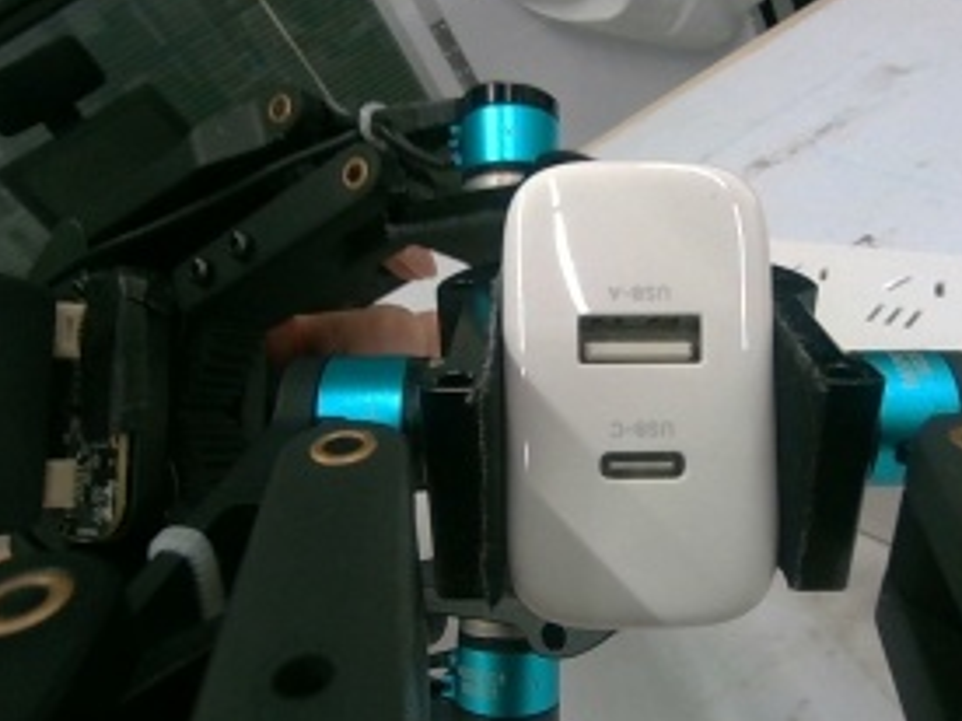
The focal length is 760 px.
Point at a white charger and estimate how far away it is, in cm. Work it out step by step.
Location: (634, 236)
Edge pixels: (633, 165), (644, 623)
Apparent size = √((644 - 633)² + (623 - 165)²) = 458 px
Actual size ≈ 5.7 cm
Depth = focal length · actual size / apparent size = 760 · 5.7 / 458 = 9.5 cm
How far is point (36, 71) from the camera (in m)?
2.161
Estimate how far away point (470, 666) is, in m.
0.108
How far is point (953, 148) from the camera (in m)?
0.340
